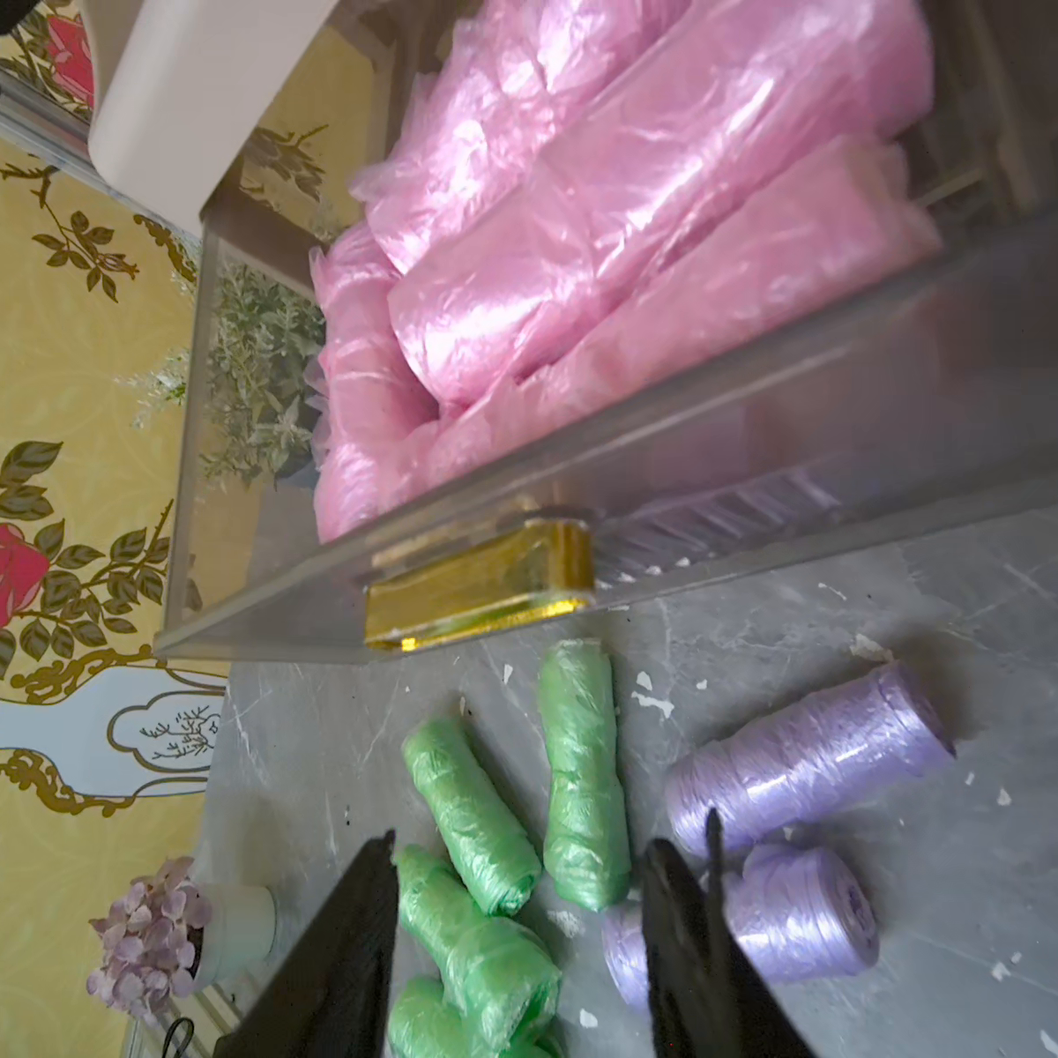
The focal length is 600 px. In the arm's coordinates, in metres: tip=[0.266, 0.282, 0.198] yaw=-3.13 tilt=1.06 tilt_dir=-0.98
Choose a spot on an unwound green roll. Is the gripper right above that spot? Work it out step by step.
Unwound green roll: at (481, 831)
Going straight down, the gripper lands at: (860, 819)
Error right in the image: about -0.167 m
Error up in the image: about -0.013 m
Image right, in the arm's axes = (cos(yaw), sin(yaw)) = (cos(-3.13), sin(-3.13)) = (-1.000, -0.012)
Image up, in the arm's axes = (-sin(yaw), cos(yaw)) = (0.012, -1.000)
Move = error right * image right + error up * image up = -0.167 * (-1.000, -0.012) + (-0.013) * (0.012, -1.000) = (0.167, 0.015) m
Target = tip + move = (0.266, 0.282) + (0.167, 0.015) = (0.433, 0.297) m
Length of the move = sqrt(0.167^2 + 0.015^2) = 0.168 m
Lined up (within 0.02 m)? 0.168 >= 0.02, so no
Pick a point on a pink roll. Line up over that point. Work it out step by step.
Pink roll: at (758, 78)
Going straight down, the gripper lands at: (860, 819)
Error right in the image: about 0.057 m, ignoring height (the point only appears left of the landing spot because of the viewpoint)
Error up in the image: about 0.107 m
Image right, in the arm's axes = (cos(yaw), sin(yaw)) = (cos(-3.13), sin(-3.13)) = (-1.000, -0.012)
Image up, in the arm's axes = (-sin(yaw), cos(yaw)) = (0.012, -1.000)
Move = error right * image right + error up * image up = 0.057 * (-1.000, -0.012) + 0.107 * (0.012, -1.000) = (-0.056, -0.108) m
Target = tip + move = (0.266, 0.282) + (-0.056, -0.108) = (0.210, 0.174) m
Length of the move = sqrt((-0.056)^2 + (-0.108)^2) = 0.122 m
Lined up to begin with (within 0.02 m)? 0.122 >= 0.02, so no
